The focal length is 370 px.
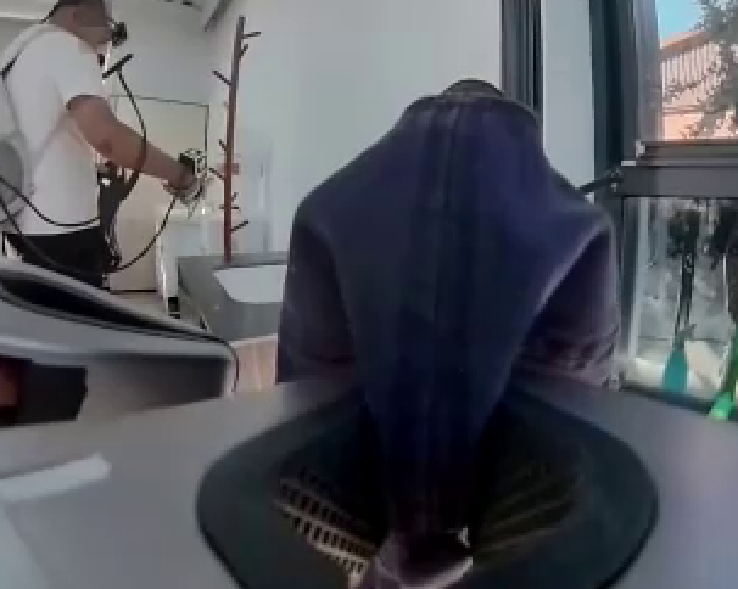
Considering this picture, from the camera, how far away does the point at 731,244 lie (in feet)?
2.07

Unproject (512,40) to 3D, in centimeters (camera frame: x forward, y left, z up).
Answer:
(31.9, -15.5, 27.7)

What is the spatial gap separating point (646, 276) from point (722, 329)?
0.822 feet

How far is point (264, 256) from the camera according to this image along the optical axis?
1.40m

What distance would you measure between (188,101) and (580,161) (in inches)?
150.73

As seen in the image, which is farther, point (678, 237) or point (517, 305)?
point (678, 237)

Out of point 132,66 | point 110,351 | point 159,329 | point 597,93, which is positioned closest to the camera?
point 110,351

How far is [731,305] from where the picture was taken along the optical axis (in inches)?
26.72

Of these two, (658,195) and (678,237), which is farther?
(678,237)

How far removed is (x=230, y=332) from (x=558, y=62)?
814 mm

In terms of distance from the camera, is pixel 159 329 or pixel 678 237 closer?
pixel 159 329

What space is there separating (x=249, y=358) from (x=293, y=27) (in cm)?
151.8

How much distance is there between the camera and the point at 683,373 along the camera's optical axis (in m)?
0.83

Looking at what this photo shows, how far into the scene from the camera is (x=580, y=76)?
0.60m

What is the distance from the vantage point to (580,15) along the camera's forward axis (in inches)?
22.34

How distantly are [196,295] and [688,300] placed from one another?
4.067 ft

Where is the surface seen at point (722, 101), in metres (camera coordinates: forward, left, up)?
(0.476, -0.735, 0.356)

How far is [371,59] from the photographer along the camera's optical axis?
3.132ft

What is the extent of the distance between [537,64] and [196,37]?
415.7 cm

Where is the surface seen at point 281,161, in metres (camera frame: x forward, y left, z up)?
(1.588, 0.410, 0.576)

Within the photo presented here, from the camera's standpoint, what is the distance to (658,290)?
81.8 centimetres

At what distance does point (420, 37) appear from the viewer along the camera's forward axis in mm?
776

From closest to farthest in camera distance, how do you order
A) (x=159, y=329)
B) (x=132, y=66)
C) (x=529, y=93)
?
(x=159, y=329)
(x=529, y=93)
(x=132, y=66)
